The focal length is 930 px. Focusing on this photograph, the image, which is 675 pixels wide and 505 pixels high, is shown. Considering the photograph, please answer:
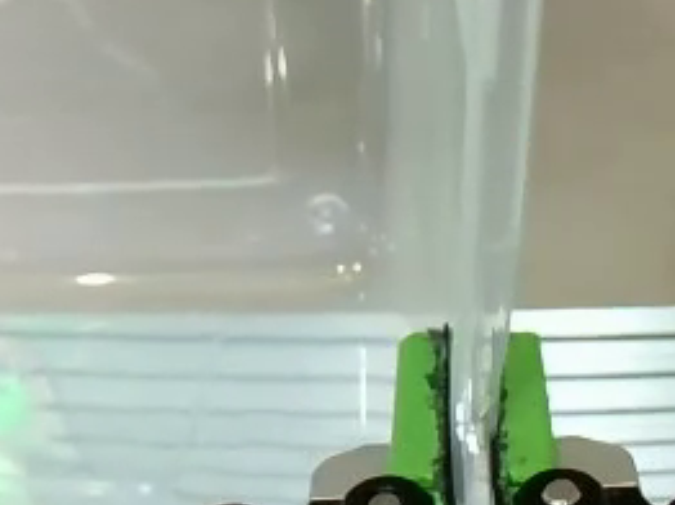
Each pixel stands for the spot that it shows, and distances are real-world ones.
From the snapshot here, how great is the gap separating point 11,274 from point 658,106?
181 millimetres

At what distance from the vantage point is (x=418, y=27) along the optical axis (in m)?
0.194

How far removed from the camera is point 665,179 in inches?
8.69

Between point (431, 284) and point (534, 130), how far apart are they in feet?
0.175

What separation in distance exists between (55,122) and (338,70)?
0.074 m

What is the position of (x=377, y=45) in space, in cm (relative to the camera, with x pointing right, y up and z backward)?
(0.8, 4.5, -19.9)

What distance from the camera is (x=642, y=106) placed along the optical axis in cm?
20.8

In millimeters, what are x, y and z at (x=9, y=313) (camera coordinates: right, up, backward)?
(-98, -19, -268)

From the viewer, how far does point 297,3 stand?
197 millimetres

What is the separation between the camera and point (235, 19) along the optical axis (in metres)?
0.202

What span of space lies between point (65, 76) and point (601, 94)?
12.6 centimetres

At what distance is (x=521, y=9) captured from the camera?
18.6 centimetres

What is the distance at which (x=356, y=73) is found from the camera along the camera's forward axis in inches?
8.10

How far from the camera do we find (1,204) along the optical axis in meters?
0.243

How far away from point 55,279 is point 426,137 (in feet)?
0.378

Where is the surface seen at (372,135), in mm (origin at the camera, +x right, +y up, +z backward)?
(8, 27, -218)

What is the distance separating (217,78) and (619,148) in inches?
3.80

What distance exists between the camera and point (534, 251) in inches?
9.42
